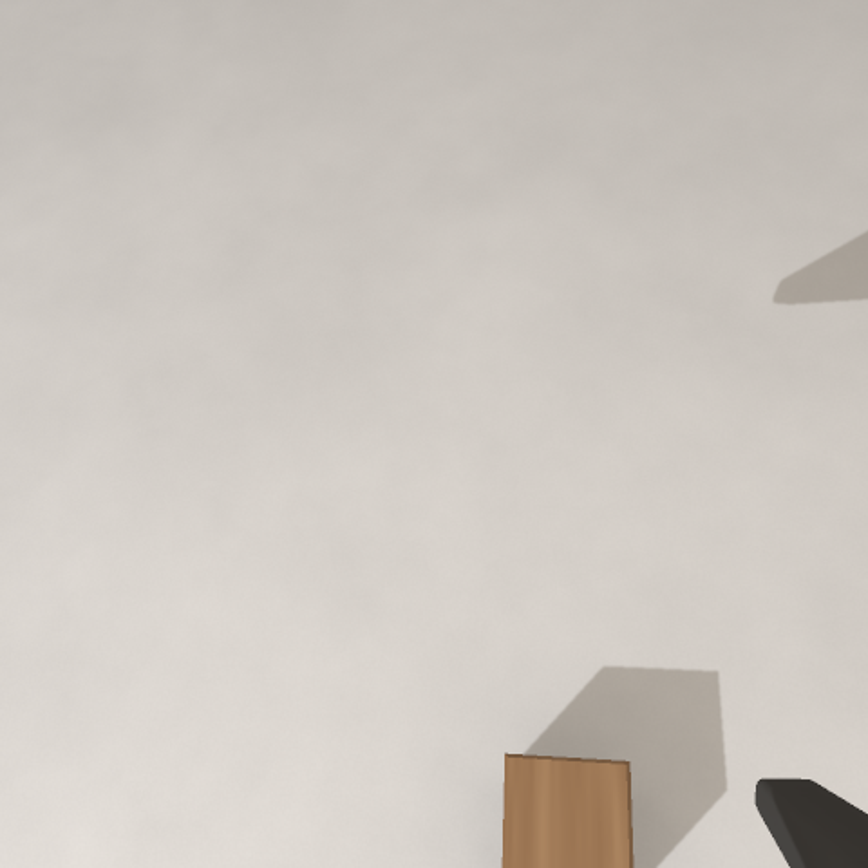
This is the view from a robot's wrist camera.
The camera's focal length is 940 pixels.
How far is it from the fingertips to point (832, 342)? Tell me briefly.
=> Measured at the fingertips, my distance to point (832, 342) is 24.2 cm.
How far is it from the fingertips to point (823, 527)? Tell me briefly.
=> Measured at the fingertips, my distance to point (823, 527) is 20.1 cm.
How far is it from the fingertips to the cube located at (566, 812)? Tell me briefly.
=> Measured at the fingertips, my distance to the cube located at (566, 812) is 12.0 cm.
